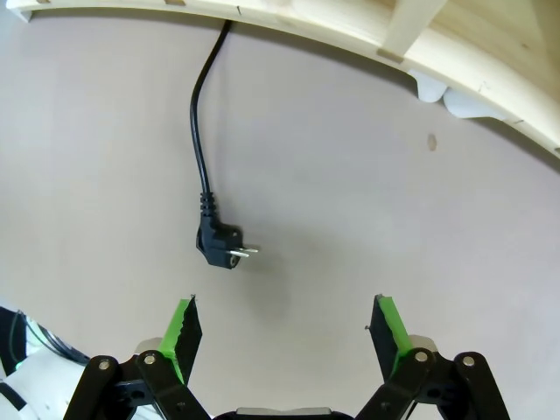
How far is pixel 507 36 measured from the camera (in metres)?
0.192

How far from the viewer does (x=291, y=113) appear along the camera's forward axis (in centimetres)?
27.9

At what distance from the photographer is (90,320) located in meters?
0.310

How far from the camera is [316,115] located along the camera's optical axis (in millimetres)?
278

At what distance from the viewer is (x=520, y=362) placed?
0.283 meters

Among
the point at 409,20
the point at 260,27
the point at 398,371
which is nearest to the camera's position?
the point at 398,371

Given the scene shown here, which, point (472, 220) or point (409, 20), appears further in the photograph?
point (472, 220)

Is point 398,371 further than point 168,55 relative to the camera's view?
No

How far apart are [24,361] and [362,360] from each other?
0.578 metres

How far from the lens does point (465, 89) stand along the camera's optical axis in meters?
0.208

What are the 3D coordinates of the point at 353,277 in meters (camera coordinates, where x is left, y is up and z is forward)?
(-0.067, -0.057, 0.288)

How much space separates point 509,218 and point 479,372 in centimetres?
26.8

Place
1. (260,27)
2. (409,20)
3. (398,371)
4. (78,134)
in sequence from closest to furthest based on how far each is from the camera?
1. (398,371)
2. (409,20)
3. (260,27)
4. (78,134)

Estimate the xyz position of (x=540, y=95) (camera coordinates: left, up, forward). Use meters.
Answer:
(-0.226, 0.106, 0.195)

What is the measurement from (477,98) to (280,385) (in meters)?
0.328

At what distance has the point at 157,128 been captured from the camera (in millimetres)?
287

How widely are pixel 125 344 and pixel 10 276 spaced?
20.6cm

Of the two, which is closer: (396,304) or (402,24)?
(402,24)

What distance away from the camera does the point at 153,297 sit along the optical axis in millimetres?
301

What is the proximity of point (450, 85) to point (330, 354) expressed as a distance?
0.886ft

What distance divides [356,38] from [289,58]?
0.281 ft

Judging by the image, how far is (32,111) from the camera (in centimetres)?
29.5

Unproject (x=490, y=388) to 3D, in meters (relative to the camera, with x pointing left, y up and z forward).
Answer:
(-0.062, -0.051, 0.070)
